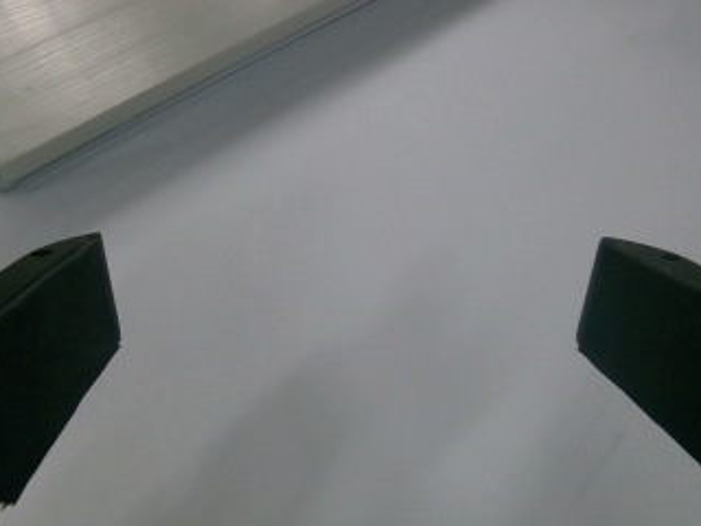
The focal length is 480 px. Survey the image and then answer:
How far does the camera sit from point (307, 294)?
0.169m

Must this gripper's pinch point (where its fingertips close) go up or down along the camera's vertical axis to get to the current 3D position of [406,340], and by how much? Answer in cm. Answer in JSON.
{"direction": "down", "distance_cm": 2.4}

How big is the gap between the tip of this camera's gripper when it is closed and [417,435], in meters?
0.063

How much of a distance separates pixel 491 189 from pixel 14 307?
17.8 centimetres

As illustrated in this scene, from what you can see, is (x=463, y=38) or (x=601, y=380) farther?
(x=463, y=38)

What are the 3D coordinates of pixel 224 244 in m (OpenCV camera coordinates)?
(-0.048, -0.007, 0.178)

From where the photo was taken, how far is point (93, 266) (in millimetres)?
82

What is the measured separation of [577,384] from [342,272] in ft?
0.280

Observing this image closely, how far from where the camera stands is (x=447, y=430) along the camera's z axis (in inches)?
5.78

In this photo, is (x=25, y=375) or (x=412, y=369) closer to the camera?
(x=25, y=375)

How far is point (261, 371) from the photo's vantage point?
6.00 inches

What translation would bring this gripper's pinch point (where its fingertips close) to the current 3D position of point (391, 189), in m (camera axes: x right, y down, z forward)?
(0.015, -0.032, 0.086)

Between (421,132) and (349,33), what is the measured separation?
0.268 ft

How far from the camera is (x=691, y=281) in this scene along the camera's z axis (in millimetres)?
76

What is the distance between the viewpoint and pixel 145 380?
148mm

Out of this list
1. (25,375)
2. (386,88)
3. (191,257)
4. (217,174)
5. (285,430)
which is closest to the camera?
(25,375)

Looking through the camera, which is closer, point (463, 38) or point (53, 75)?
point (53, 75)

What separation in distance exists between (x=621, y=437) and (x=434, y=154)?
12.6cm

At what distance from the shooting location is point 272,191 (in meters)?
0.193

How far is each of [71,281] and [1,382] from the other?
20mm

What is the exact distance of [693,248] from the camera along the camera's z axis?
0.191m

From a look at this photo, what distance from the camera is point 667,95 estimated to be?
24.1 cm

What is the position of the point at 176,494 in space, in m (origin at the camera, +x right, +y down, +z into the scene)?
(-0.050, 0.066, 0.132)

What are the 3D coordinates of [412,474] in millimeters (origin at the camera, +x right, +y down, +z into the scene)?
(18, 61, 139)

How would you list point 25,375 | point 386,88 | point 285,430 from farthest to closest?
point 386,88 → point 285,430 → point 25,375

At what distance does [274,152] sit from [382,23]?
0.113 m

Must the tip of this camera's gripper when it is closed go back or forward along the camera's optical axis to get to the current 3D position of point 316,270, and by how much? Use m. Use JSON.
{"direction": "forward", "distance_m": 0.062}
